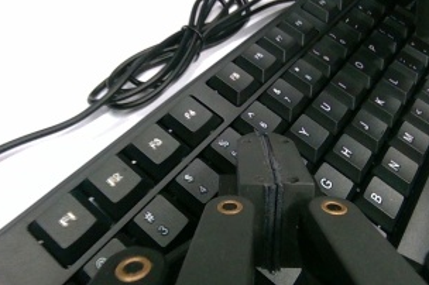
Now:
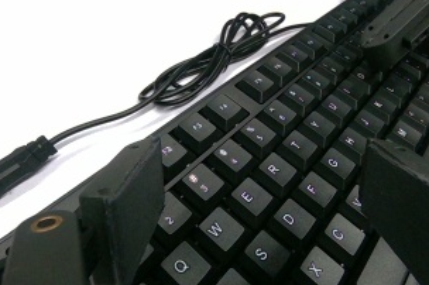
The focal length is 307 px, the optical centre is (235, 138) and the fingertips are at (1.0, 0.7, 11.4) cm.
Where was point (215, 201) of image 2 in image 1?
[176, 246]
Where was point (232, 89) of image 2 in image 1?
[201, 88]
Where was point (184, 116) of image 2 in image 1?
[138, 129]
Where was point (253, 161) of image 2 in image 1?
[225, 186]
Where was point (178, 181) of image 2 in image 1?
[128, 221]
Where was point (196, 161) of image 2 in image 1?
[153, 192]
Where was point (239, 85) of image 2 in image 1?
[210, 82]
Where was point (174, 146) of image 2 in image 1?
[124, 172]
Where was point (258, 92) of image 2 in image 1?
[235, 91]
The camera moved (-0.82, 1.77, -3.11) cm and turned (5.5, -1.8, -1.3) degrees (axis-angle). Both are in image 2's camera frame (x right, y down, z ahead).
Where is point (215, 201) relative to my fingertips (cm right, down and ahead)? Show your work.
Match in image 1: (176, 246)
Lens distortion: small
Without the rotation = (176, 246) rotated by (-5.5, 1.8, 1.3) degrees = (181, 278)
Parallax in y = 278 − 201 = 77 px
Pixels from centre = 278 − 138 = 140 px
Depth = (focal length × move down − pixels from centre × move ahead) / parallax = (307 × 1.77 − 140 × (-3.11)) / 77 = (543.39 − (-435.4)) / 77 = 978.79 / 77 = 12.7 cm
Right of the camera = (x − centre x) × depth / focal length = (215 − 235) × 12.7 / 307 = -0.8 cm
Down from the camera = (y − centre y) × depth / focal length = (201 − 138) × 12.7 / 307 = 2.6 cm
Offset = (right, down, depth) − fingertips = (-0.8, 2.6, 12.7) − (1.0, 0.7, 11.4) = (-1.8, 1.9, 1.3) cm
Between the fingers? no
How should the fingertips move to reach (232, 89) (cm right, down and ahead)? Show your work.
Match in image 1: (201, 88)
Lens distortion: small
Without the rotation = (201, 88) rotated by (-5.5, 1.8, 1.3) degrees = (212, 117)
Parallax in y = 117 − 89 = 28 px
Pixels from centre = 117 − 138 = -21 px
Depth = (focal length × move down − pixels from centre × move ahead) / parallax = (307 × 1.77 − (-21) × (-3.11)) / 28 = (543.39 − 65.31) / 28 = 478.08 / 28 = 17.1 cm
Right of the camera = (x − centre x) × depth / focal length = (232 − 235) × 17.1 / 307 = -0.2 cm
Down from the camera = (y − centre y) × depth / focal length = (89 − 138) × 17.1 / 307 = -2.7 cm
Offset = (right, down, depth) − fingertips = (-0.2, -2.7, 17.1) − (1.0, 0.7, 11.4) = (-1.2, -3.4, 5.7) cm
Between the fingers? no
